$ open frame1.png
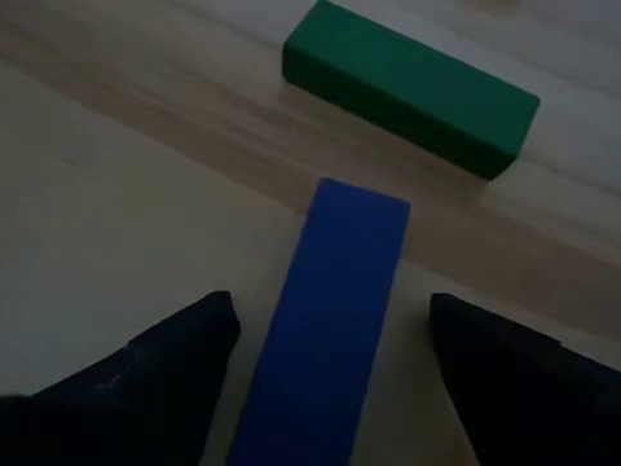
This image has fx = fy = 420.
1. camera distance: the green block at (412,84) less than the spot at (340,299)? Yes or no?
No.
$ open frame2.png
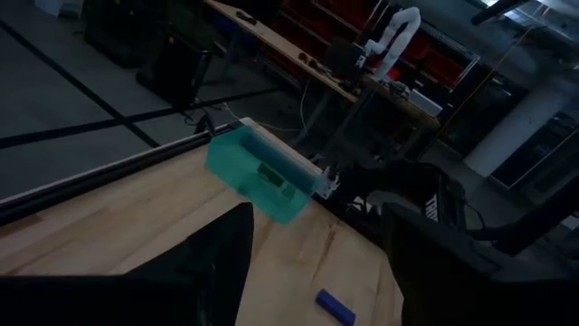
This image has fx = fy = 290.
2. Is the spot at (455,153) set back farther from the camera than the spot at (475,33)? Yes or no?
Yes.
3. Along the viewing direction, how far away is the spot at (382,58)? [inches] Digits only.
99.2
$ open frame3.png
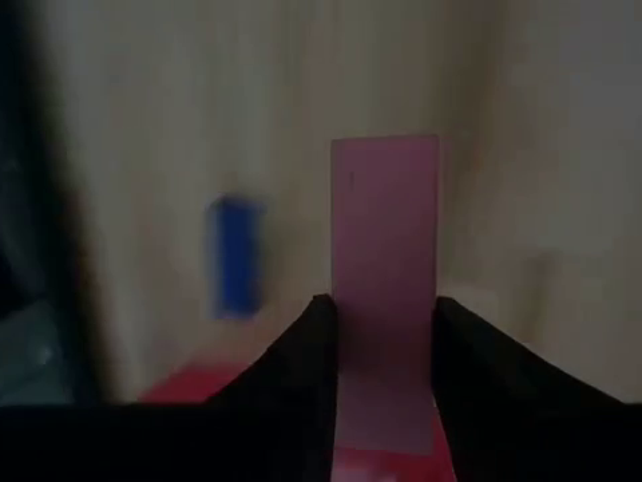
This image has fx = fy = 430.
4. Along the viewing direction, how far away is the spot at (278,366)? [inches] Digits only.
2.8
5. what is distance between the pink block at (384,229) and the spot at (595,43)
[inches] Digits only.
6.6
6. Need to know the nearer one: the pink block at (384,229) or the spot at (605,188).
pink block at (384,229)
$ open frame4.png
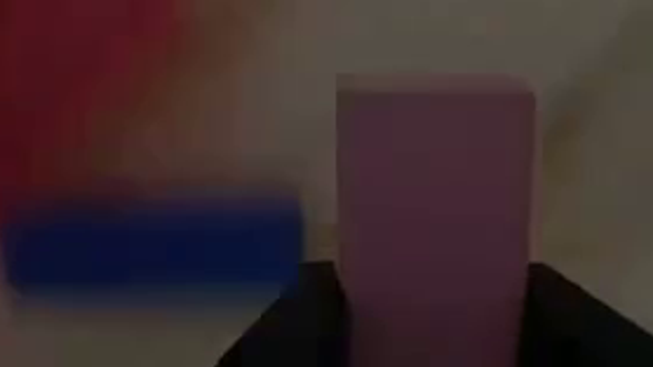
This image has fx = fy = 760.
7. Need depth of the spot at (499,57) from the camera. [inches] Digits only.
7.5
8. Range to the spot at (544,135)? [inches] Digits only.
7.4
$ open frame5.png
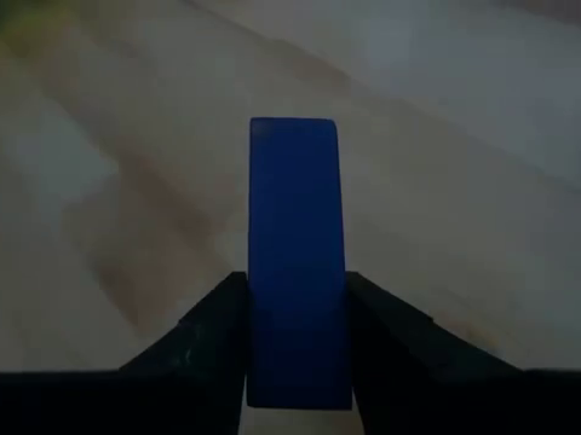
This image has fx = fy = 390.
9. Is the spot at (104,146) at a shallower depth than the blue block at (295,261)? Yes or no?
No.
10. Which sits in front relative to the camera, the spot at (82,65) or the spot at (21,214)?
spot at (21,214)
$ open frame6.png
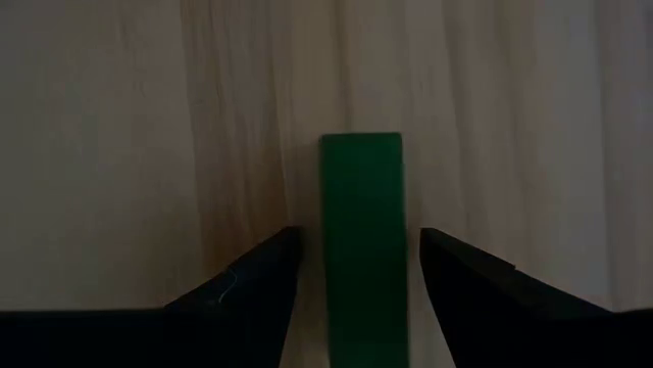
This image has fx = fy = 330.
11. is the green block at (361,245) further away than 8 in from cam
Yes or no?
No.
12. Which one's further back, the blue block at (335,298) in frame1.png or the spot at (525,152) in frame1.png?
spot at (525,152) in frame1.png
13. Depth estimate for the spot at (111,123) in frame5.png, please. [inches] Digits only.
9.3
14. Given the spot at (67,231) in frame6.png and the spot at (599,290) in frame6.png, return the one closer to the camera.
spot at (67,231) in frame6.png
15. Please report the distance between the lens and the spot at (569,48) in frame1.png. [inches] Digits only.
5.4
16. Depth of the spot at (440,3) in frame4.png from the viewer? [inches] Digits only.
7.5
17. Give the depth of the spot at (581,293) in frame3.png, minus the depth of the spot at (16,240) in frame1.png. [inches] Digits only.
4.8
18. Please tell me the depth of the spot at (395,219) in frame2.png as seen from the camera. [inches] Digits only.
3.6
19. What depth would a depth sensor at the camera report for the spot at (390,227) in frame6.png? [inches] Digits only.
3.7
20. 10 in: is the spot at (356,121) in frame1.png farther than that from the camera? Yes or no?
No.
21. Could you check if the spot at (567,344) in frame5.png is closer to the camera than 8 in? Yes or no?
Yes.
